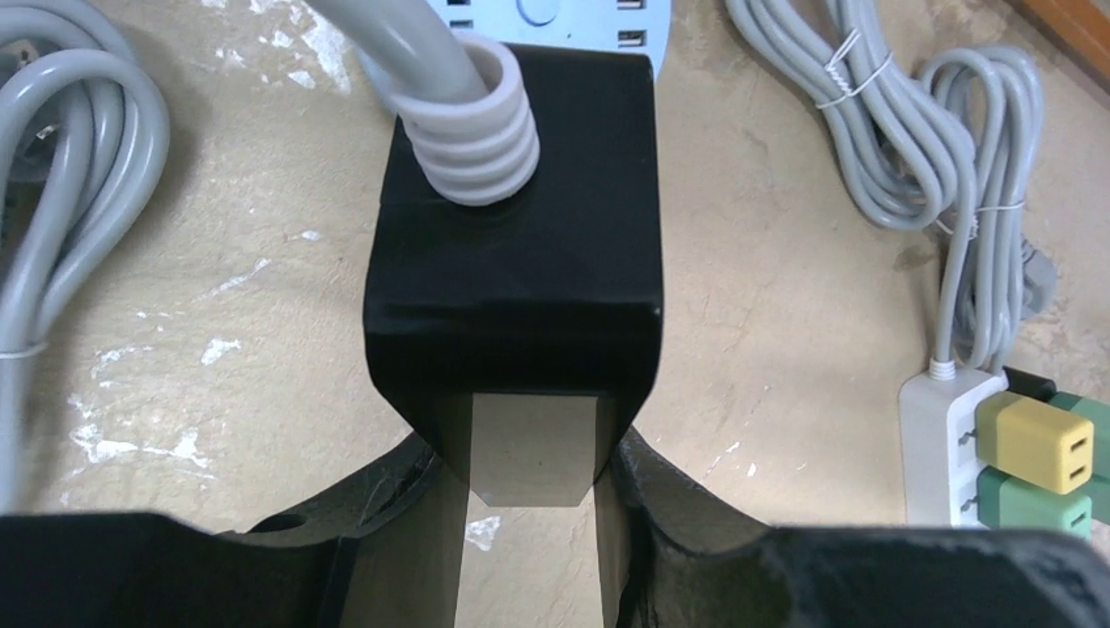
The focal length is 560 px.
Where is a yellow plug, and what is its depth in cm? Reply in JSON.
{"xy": [1034, 438], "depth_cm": 29.8}
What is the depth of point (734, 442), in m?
0.300
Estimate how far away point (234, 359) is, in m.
0.200
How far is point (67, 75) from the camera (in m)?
0.145
